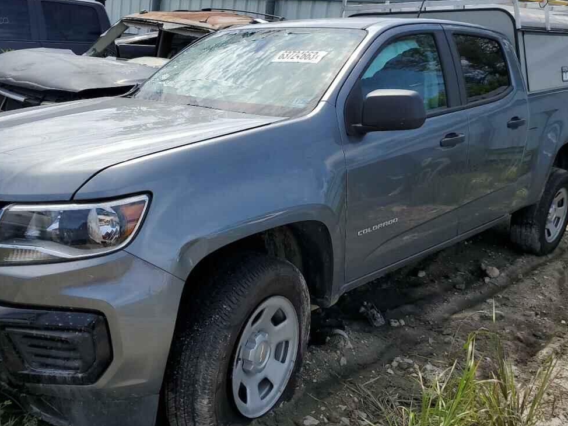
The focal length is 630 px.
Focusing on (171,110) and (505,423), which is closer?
(505,423)

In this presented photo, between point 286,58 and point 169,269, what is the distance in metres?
1.58

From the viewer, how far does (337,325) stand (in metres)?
3.73

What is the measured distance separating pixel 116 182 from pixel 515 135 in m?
3.03

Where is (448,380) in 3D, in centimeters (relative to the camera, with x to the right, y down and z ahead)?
(74, 76, 289)

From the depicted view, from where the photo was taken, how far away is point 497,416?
2.58 metres

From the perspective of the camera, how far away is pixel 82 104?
129 inches

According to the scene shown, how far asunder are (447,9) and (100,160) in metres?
3.76

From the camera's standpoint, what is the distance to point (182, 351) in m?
2.29

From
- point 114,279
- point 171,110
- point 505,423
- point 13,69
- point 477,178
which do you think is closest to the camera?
point 114,279

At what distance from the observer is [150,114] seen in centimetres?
295

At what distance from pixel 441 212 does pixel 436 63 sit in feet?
2.83

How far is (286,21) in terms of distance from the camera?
3.83 metres

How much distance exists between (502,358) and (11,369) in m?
2.27

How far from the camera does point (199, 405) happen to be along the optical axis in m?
2.31

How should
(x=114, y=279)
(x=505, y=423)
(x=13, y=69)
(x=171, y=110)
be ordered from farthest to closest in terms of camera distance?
(x=13, y=69)
(x=171, y=110)
(x=505, y=423)
(x=114, y=279)

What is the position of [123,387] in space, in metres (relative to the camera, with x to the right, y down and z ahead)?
(-0.55, 0.60, 2.14)

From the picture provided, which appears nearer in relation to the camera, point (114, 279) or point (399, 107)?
point (114, 279)

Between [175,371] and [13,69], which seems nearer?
[175,371]

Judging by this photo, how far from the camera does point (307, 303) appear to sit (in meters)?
2.76

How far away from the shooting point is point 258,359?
8.34 feet

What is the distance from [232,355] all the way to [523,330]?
7.57 ft

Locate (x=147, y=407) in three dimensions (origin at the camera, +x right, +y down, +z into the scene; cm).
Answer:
(-49, 69, 224)
